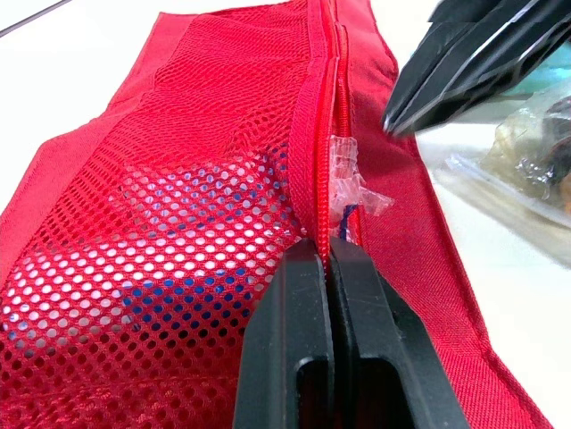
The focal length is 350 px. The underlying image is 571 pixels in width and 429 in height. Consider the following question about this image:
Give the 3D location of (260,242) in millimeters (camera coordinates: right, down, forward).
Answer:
(-8, 8, 109)

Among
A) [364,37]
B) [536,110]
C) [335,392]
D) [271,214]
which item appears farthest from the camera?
[364,37]

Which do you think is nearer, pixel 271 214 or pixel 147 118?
pixel 271 214

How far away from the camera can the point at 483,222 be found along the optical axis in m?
0.13

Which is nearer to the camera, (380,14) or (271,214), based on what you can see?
(271,214)

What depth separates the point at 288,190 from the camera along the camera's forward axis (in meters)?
0.11

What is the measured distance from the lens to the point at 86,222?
0.12 metres

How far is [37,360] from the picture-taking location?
95 millimetres

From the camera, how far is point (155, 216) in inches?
4.74

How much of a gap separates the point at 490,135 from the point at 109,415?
7.10 inches

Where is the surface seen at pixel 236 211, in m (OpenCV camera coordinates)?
(-0.016, -0.001, 0.117)

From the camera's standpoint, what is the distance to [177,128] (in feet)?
0.52

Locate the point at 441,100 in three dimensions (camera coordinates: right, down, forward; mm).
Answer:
(48, -36, 109)

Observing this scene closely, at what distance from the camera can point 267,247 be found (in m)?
0.11

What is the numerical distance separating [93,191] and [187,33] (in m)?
0.14

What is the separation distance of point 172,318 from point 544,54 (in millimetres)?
137

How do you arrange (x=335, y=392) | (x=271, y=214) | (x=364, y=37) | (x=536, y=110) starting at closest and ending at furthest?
1. (x=335, y=392)
2. (x=271, y=214)
3. (x=536, y=110)
4. (x=364, y=37)

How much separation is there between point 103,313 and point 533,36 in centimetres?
14.6

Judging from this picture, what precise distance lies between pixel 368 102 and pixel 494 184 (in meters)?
0.07

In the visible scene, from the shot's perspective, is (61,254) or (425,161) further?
(425,161)

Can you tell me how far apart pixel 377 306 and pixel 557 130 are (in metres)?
0.13

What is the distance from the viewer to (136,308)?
0.10m

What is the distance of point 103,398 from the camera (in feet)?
0.29
